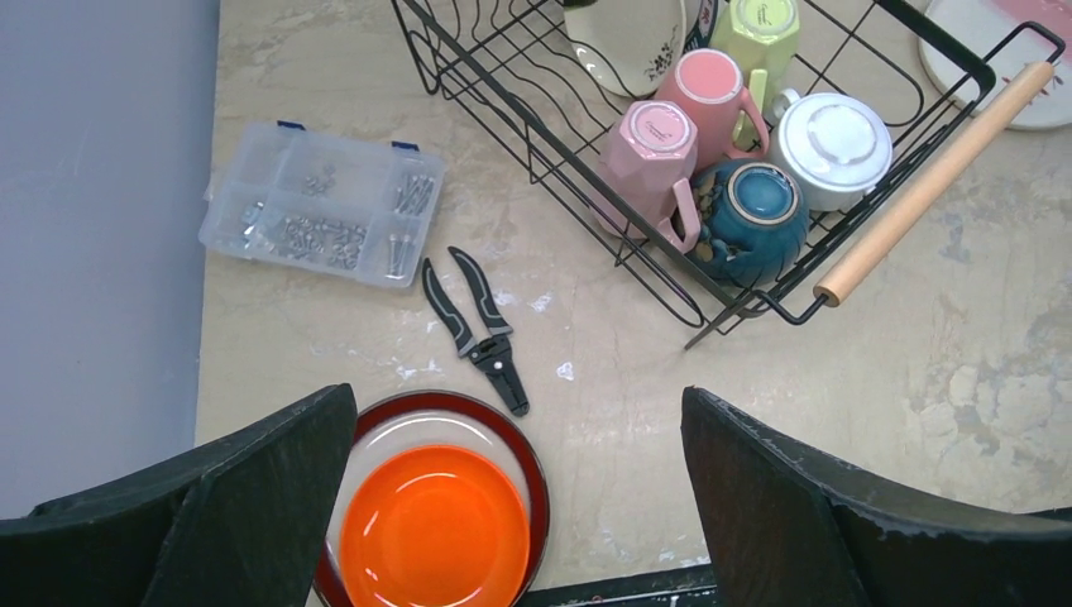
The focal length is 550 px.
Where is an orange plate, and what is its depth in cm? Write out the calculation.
Location: (434, 543)
Opposite edges: (343, 526), (527, 526)
Size in pixels = 527 - 343 = 184 px
True size ~ 15.0 cm
Distance from the camera = focal length * true size / size in pixels = 550 * 15.0 / 184 = 44.8 cm
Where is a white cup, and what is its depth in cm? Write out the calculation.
Location: (832, 144)
Opposite edges: (784, 90), (868, 191)
Size in pixels = sqrt((868 - 784)**2 + (191 - 90)**2) = 131 px
True size ~ 12.9 cm
Distance from the camera = focal length * true size / size in pixels = 550 * 12.9 / 131 = 54.2 cm
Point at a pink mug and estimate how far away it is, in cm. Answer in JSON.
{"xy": [704, 87], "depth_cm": 45.5}
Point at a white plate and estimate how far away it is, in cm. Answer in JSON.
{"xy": [627, 34], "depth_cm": 58.5}
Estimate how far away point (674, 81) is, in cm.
46.0
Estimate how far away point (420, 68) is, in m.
0.590
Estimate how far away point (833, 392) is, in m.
0.506
